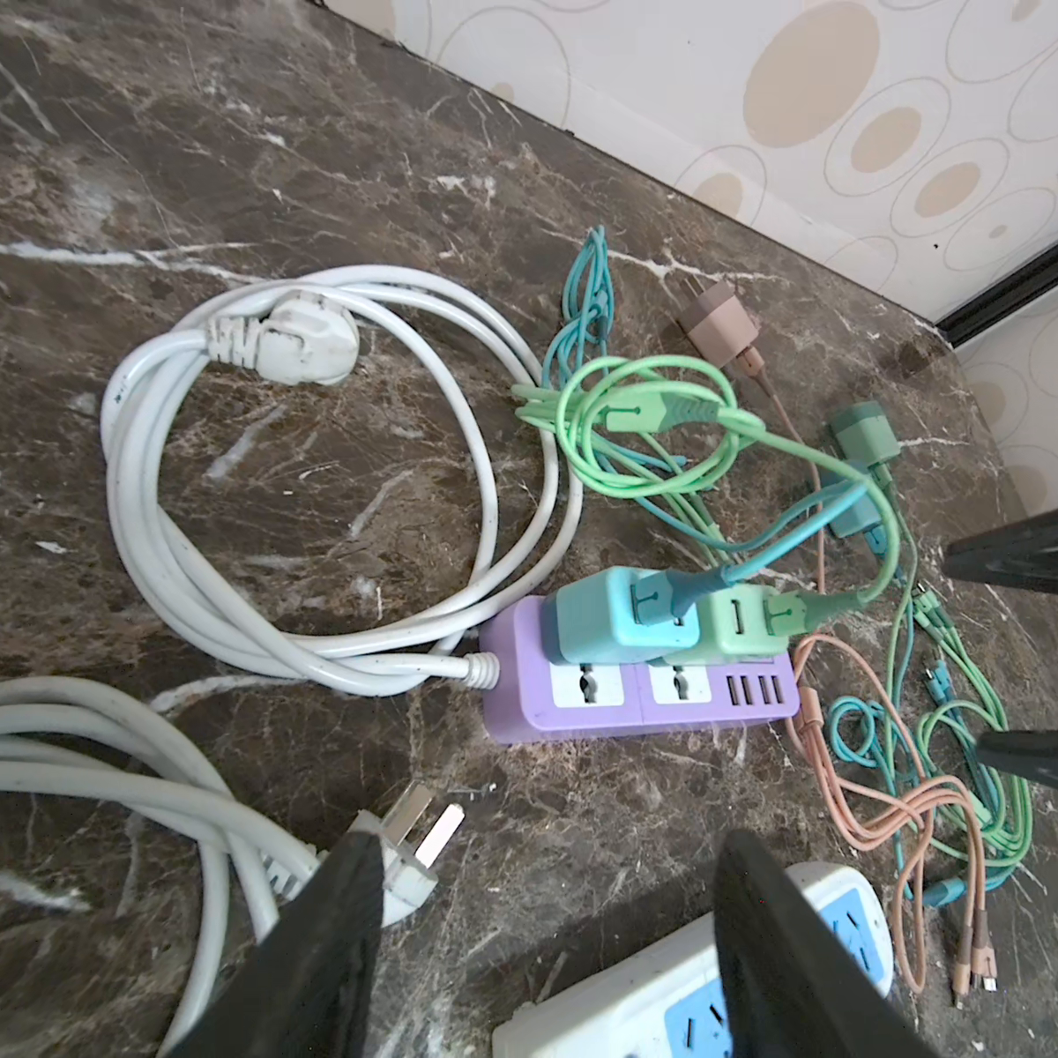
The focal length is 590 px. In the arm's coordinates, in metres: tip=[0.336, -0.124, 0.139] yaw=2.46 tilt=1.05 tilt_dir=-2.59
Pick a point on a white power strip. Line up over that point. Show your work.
White power strip: at (631, 1008)
Spot straight below the gripper: (336, 872)
Gap right in the picture ≈ 0.096 m
Gap up in the picture ≈ -0.038 m
Picture right, in the arm's axes = (cos(yaw), sin(yaw)) = (cos(2.46), sin(2.46)) = (-0.777, 0.630)
Picture up, in the arm's axes = (-sin(yaw), cos(yaw)) = (-0.630, -0.777)
Move = gap right × picture right + gap up × picture up = 0.096 × (-0.777, 0.630) + (-0.038) × (-0.630, -0.777) = (-0.051, 0.090) m
Target = tip + move = (0.336, -0.124) + (-0.051, 0.090) = (0.285, -0.034) m
Distance to move = √((-0.051)² + 0.090²) = 0.103 m
Already lined up (within 0.02 m)? 0.103 ≥ 0.02, so no
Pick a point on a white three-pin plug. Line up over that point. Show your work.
White three-pin plug: at (408, 886)
Spot straight below the gripper: (336, 872)
Gap right in the picture ≈ 0.015 m
Gap up in the picture ≈ -0.004 m
Picture right, in the arm's axes = (cos(yaw), sin(yaw)) = (cos(2.46), sin(2.46)) = (-0.777, 0.630)
Picture up, in the arm's axes = (-sin(yaw), cos(yaw)) = (-0.630, -0.777)
Move = gap right × picture right + gap up × picture up = 0.015 × (-0.777, 0.630) + (-0.004) × (-0.630, -0.777) = (-0.009, 0.013) m
Target = tip + move = (0.336, -0.124) + (-0.009, 0.013) = (0.327, -0.111) m
Distance to move = √((-0.009)² + 0.013²) = 0.016 m
Already lined up (within 0.02 m)? 0.016 < 0.02, so yes
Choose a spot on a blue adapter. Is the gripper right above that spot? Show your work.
Blue adapter: at (605, 622)
Spot straight below the gripper: (336, 872)
Gap right in the picture ≈ 0.060 m
Gap up in the picture ≈ 0.068 m
Picture right, in the arm's axes = (cos(yaw), sin(yaw)) = (cos(2.46), sin(2.46)) = (-0.777, 0.630)
Picture up, in the arm's axes = (-sin(yaw), cos(yaw)) = (-0.630, -0.777)
Move = gap right × picture right + gap up × picture up = 0.060 × (-0.777, 0.630) + 0.068 × (-0.630, -0.777) = (-0.089, -0.015) m
Target = tip + move = (0.336, -0.124) + (-0.089, -0.015) = (0.247, -0.139) m
Distance to move = √((-0.089)² + (-0.015)²) = 0.090 m
Lined up (within 0.02 m)? 0.090 ≥ 0.02, so no
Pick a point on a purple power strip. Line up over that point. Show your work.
Purple power strip: at (532, 706)
Spot straight below the gripper: (336, 872)
Gap right in the picture ≈ 0.054 m
Gap up in the picture ≈ 0.049 m
Picture right, in the arm's axes = (cos(yaw), sin(yaw)) = (cos(2.46), sin(2.46)) = (-0.777, 0.630)
Picture up, in the arm's axes = (-sin(yaw), cos(yaw)) = (-0.630, -0.777)
Move = gap right × picture right + gap up × picture up = 0.054 × (-0.777, 0.630) + 0.049 × (-0.630, -0.777) = (-0.073, -0.004) m
Target = tip + move = (0.336, -0.124) + (-0.073, -0.004) = (0.263, -0.128) m
Distance to move = √((-0.073)² + (-0.004)²) = 0.073 m
Already lined up (within 0.02 m)? 0.073 ≥ 0.02, so no
